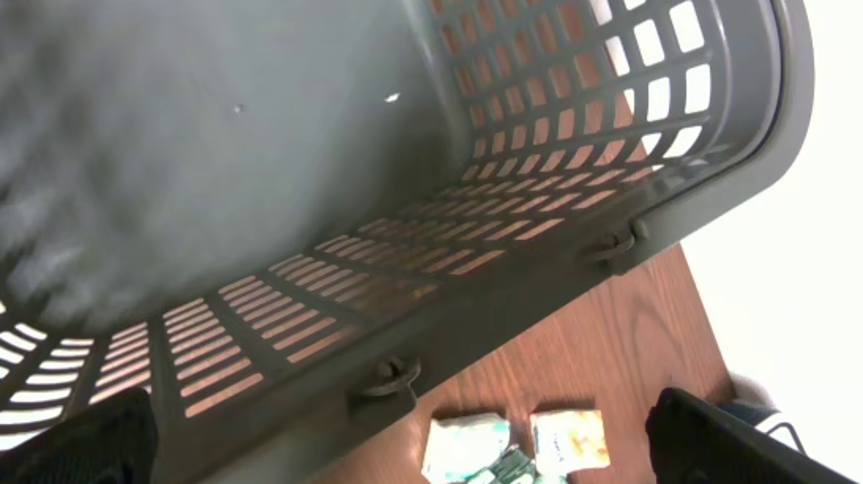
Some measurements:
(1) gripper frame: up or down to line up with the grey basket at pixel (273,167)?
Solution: down
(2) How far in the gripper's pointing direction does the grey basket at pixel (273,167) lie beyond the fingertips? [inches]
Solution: 12.0 in
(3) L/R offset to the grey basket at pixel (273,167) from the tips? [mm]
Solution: 95 mm to the left
